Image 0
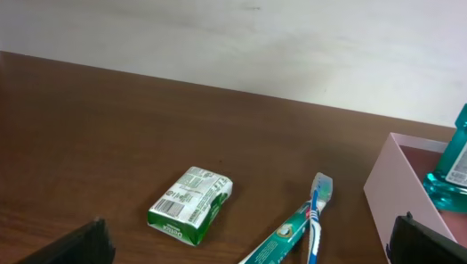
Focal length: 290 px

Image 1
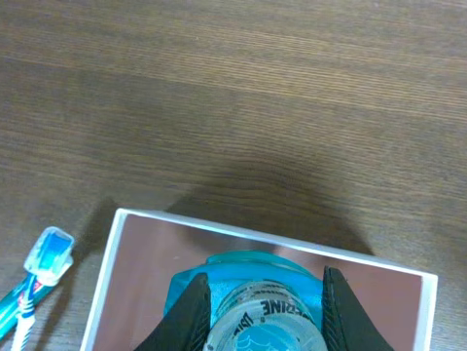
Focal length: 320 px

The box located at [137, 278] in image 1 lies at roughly 263 mm from the camera.
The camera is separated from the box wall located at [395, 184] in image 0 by 302 mm.
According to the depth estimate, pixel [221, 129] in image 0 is 483 mm from the camera.
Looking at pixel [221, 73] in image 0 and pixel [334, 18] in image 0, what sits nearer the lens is pixel [334, 18] in image 0.
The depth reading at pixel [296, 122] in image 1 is 286 mm.
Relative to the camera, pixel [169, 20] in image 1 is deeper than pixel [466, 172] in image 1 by 42 mm.
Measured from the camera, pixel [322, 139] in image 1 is 282 mm away.
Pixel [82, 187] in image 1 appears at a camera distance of 293 mm.
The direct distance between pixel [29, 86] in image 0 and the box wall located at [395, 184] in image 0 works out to 589 mm.
